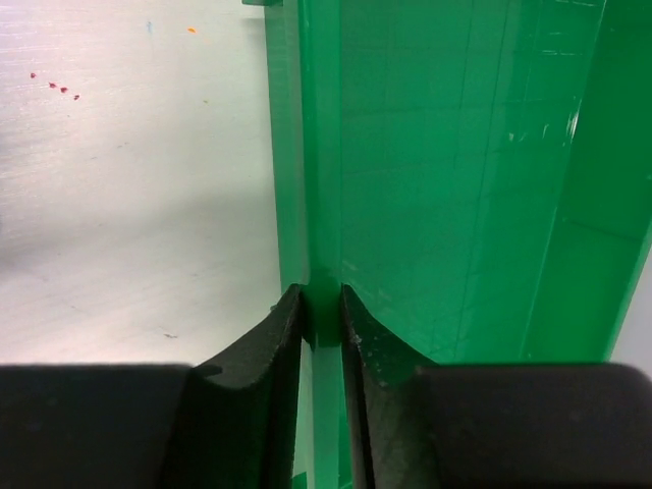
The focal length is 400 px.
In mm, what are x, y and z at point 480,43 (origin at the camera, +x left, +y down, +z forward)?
(-81, -104, 204)

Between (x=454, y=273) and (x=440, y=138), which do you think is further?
(x=454, y=273)

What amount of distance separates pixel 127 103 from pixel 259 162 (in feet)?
0.178

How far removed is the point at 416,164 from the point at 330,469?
0.153m

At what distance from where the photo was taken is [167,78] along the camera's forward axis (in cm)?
14.3

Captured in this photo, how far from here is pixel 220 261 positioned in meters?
0.178

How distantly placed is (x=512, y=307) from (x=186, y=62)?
0.920ft

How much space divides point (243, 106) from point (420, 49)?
0.091 metres

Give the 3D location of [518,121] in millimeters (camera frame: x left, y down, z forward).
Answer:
(-117, -75, 239)

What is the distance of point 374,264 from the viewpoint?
0.223 metres

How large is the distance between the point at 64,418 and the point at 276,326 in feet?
0.255

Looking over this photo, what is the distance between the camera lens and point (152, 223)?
15.8cm

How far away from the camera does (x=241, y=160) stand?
0.549ft

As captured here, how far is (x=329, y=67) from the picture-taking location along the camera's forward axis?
111 millimetres

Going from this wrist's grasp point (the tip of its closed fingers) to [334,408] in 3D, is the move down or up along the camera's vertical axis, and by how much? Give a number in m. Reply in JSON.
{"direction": "down", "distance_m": 0.041}

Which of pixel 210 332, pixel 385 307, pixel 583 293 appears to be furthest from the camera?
pixel 583 293

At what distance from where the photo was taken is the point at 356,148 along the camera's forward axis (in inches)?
7.46

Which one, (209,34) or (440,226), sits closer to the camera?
(209,34)

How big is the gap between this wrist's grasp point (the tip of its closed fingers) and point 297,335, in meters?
0.025

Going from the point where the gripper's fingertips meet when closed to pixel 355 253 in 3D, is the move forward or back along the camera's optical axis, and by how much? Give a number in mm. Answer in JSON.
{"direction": "forward", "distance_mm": 64}

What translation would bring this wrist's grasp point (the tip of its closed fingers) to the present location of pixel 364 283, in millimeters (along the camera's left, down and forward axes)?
(-24, 1, 75)

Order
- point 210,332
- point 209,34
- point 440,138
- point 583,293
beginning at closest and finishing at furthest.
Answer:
point 209,34 → point 210,332 → point 440,138 → point 583,293

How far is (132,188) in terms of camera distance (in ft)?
0.492

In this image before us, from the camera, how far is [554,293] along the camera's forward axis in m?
0.302

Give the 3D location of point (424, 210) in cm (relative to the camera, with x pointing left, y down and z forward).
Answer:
(-5.7, -2.0, 22.8)

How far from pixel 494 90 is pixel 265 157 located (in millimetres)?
138

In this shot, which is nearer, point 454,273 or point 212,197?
point 212,197
